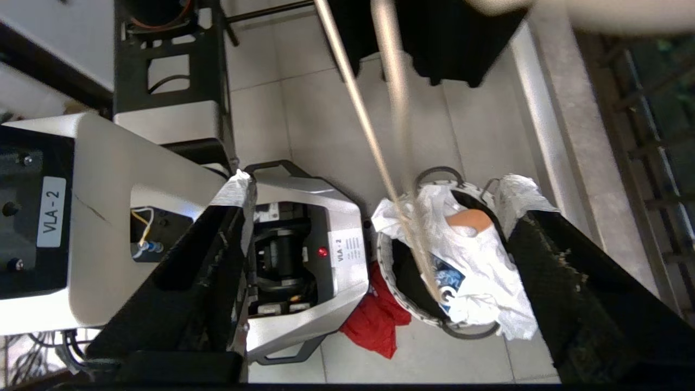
The surface at (386, 320) sits 113.8 cm from the camera.
The laundry basket seen at (405, 302) and the surface at (386, 320) are 29.2 cm apart.
Seen from the camera, the red garment seen at (375, 320) lies at a depth of 114.1 cm.
Checking the surface at (162, 134) against the laundry basket seen at (405, 302), the one with less depth is the surface at (162, 134).
A string stretched from the red garment seen at (375, 320) to the white T-shirt seen at (477, 260) would measure 43.5 cm.
Of the white T-shirt seen at (477, 260) and the surface at (325, 252), the lower depth value goes to the white T-shirt seen at (477, 260).
